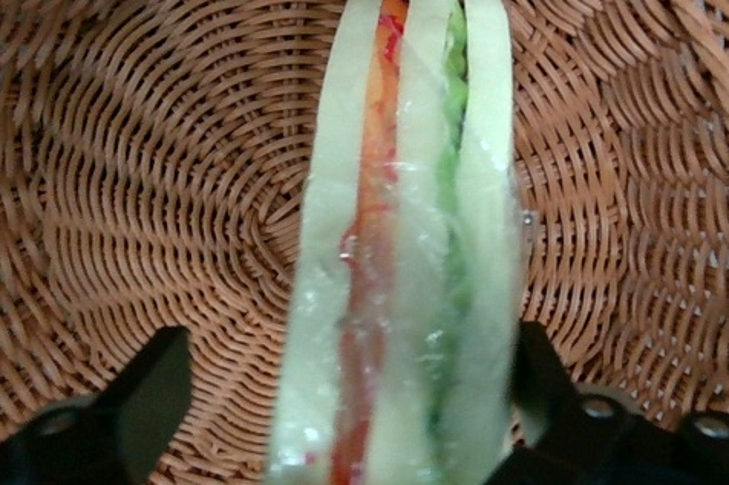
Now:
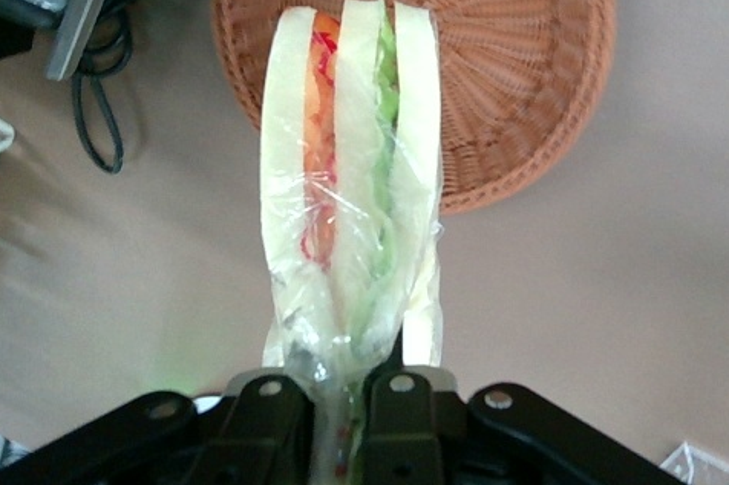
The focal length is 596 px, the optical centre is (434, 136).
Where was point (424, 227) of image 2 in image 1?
moved
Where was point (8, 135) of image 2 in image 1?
out of view
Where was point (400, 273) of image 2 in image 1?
moved
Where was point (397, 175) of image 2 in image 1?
moved
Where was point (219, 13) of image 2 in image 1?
out of view
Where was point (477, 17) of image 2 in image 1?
hidden
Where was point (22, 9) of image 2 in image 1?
out of view
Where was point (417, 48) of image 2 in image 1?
moved
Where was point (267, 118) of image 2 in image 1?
moved
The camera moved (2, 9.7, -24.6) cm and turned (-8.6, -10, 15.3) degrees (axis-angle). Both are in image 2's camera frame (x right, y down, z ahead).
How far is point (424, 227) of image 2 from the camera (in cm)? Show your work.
In image 1: it moved, so can't triangulate
Estimated depth ~ 14.2 cm
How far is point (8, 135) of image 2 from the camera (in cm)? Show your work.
In image 1: out of view, so can't triangulate
Estimated depth ~ 58.3 cm
